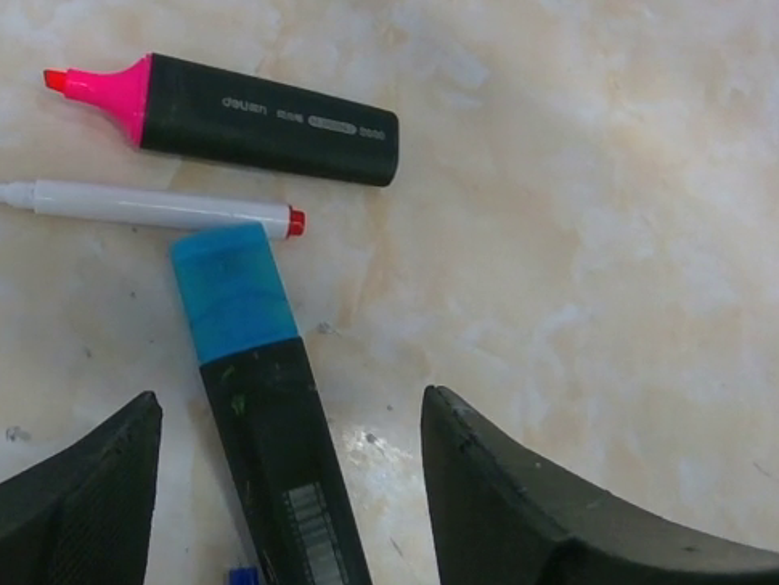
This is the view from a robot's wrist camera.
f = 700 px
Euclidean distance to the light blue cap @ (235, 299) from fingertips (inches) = 1.4
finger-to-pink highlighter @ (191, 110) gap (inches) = 3.4
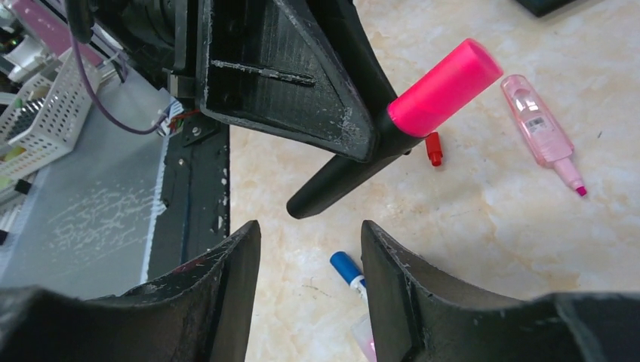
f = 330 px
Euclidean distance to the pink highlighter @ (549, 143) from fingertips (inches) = 8.8
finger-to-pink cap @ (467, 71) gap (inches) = 3.5
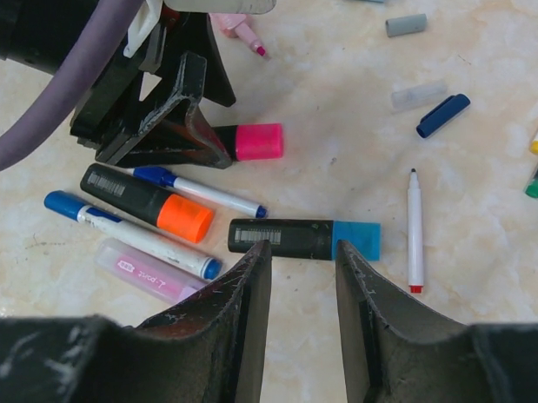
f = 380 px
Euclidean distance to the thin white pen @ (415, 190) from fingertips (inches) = 5.5
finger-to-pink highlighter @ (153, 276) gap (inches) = 6.2
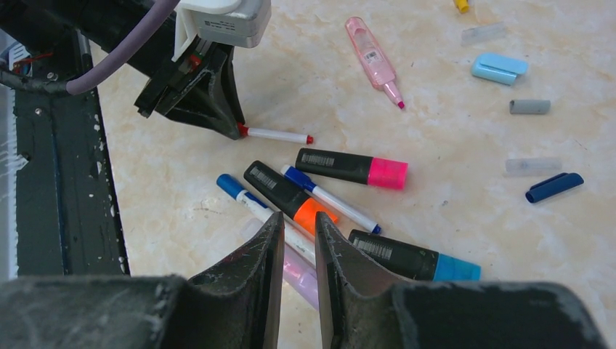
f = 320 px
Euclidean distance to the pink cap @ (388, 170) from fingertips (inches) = 6.1
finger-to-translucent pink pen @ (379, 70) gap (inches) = 9.3
